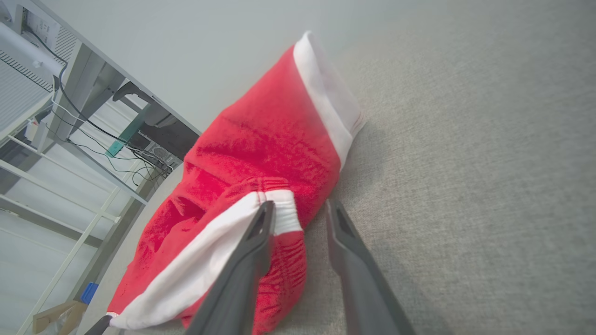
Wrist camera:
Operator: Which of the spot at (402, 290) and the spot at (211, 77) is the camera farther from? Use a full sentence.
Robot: Of the spot at (402, 290) and the spot at (211, 77), the one farther from the camera is the spot at (211, 77).
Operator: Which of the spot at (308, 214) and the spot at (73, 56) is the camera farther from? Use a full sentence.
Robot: Of the spot at (308, 214) and the spot at (73, 56), the one farther from the camera is the spot at (73, 56).
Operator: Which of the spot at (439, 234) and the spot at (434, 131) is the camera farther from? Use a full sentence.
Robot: Of the spot at (439, 234) and the spot at (434, 131), the one farther from the camera is the spot at (434, 131).
